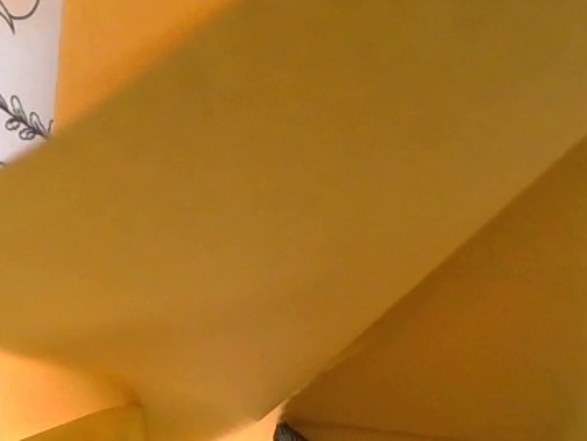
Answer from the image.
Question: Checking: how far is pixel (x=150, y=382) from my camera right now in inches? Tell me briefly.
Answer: Roughly 3.6 in from the viewpoint.

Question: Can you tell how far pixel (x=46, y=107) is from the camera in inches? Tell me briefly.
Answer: Looks like 3.2 in.

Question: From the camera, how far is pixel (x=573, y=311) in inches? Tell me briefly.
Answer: 2.7 in from the camera.

